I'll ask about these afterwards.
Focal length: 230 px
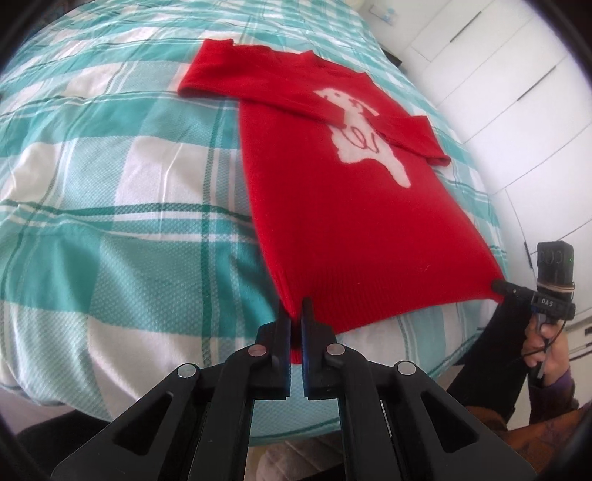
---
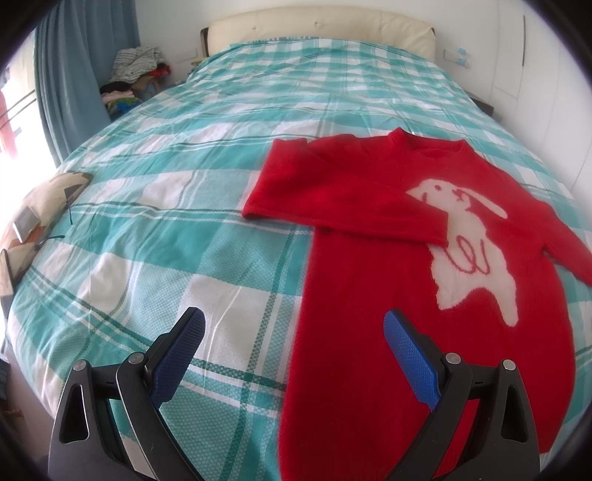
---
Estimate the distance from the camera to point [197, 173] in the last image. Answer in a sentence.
The scene depth at point [197, 173] in the last image is 31.0 centimetres.
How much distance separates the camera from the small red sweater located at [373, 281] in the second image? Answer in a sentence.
The camera sees the small red sweater located at [373, 281] in the second image at a depth of 18.1 centimetres.
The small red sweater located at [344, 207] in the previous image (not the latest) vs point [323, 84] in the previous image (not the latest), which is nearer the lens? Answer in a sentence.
Between point [323, 84] in the previous image (not the latest) and the small red sweater located at [344, 207] in the previous image (not the latest), the nearer to the camera turns out to be the small red sweater located at [344, 207] in the previous image (not the latest).
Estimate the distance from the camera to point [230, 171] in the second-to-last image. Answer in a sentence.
The distance between the camera and point [230, 171] in the second-to-last image comes out to 19.0 centimetres.
